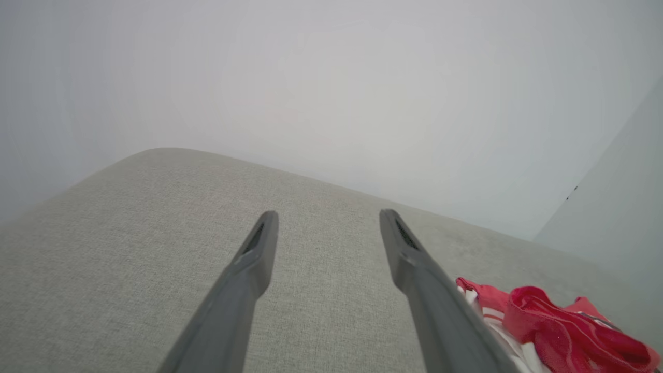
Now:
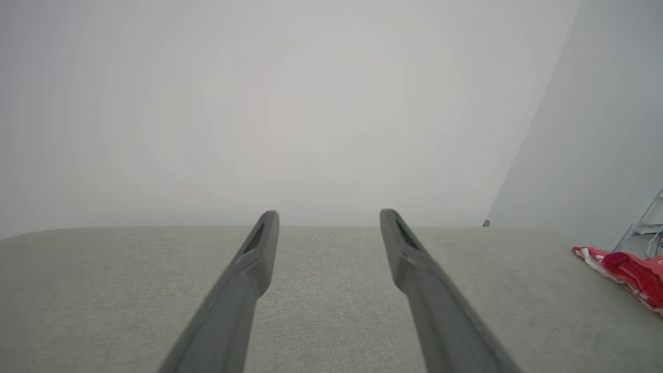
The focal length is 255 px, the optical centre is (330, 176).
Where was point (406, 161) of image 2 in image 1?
[466, 163]
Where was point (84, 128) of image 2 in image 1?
[230, 83]
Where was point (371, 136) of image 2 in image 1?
[441, 134]
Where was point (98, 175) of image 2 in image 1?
[229, 119]
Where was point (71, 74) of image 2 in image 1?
[233, 41]
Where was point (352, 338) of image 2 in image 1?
hidden
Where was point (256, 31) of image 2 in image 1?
[371, 32]
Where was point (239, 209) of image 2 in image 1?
[318, 169]
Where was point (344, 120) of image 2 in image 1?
[421, 115]
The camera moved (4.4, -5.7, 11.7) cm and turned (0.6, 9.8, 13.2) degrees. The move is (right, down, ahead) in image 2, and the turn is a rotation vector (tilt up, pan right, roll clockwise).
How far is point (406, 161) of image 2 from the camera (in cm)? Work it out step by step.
Same point in image 1: (466, 163)
Lens distortion: small
Corrected for the turn = (466, 163) rotated by (-0.6, -9.8, -13.2) degrees = (409, 143)
Parallax in y = 143 - 161 = -18 px
Pixels from centre = 143 - 176 = -33 px
Depth = (focal length × move down - pixels from centre × move ahead) / parallax = (255 × (-5.7) - (-33) × 11.7) / (-18) = (-1453.5 - (-386.1)) / (-18) = -1067.4 / (-18) = 59.3 cm
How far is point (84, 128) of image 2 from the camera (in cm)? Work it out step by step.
Same point in image 1: (230, 83)
Lens distortion: too large to triangulate
Depth by eye ≈ 39.5 cm
